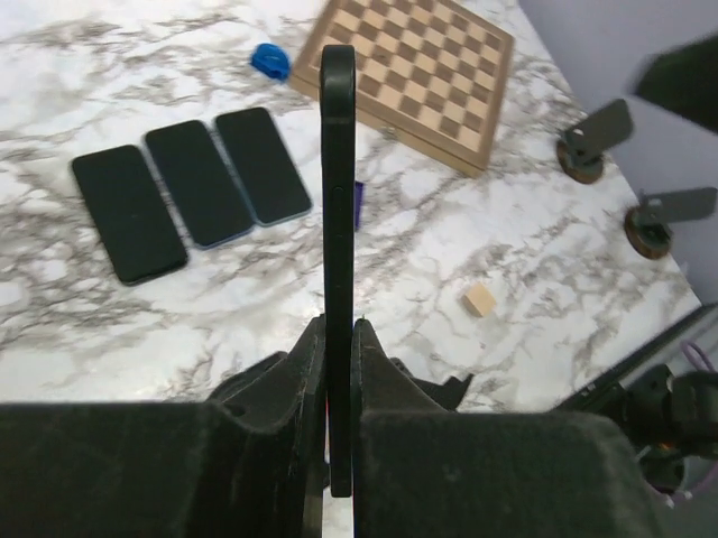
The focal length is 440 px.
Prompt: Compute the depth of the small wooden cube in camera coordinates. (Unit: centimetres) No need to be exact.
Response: 54cm.

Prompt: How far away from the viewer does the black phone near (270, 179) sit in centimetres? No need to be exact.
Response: 51cm.

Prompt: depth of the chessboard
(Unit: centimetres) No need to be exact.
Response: 63cm.

